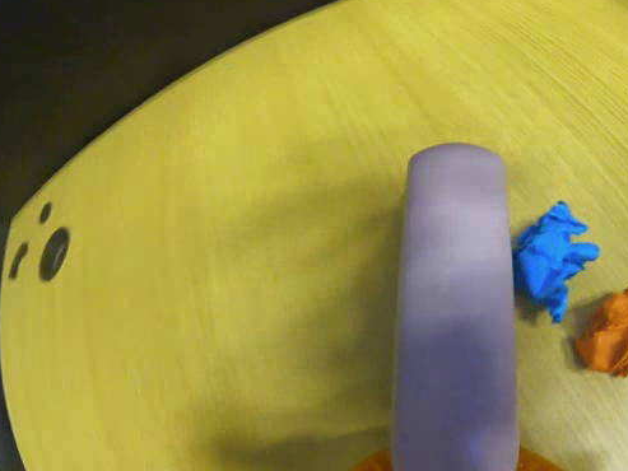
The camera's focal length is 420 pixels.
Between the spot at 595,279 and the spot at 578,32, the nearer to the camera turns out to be the spot at 595,279.
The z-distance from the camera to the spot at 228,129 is 267 millimeters.
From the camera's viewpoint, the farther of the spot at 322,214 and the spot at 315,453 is the spot at 322,214.
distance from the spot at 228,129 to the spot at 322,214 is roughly 115 millimeters
